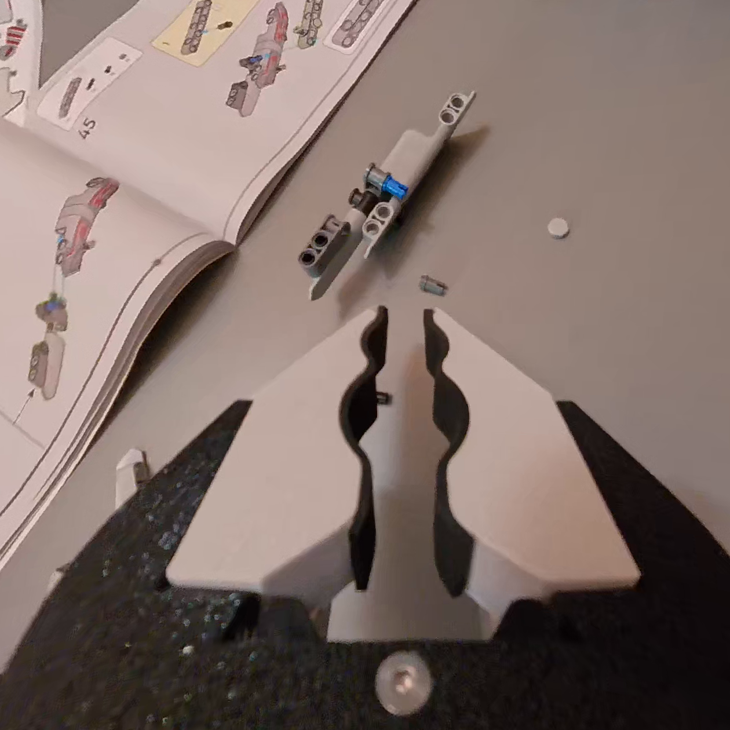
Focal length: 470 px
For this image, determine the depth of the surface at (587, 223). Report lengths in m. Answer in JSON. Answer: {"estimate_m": 0.184}
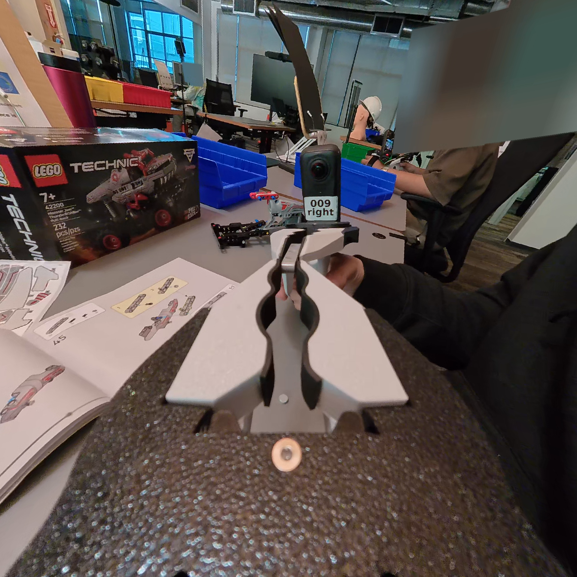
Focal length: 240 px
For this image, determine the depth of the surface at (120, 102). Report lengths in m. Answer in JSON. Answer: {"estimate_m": 1.610}
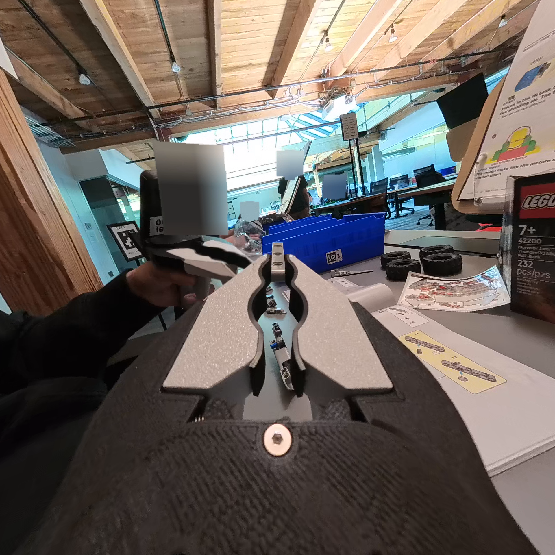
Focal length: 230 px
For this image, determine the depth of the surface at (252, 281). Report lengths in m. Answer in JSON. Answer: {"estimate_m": 0.106}
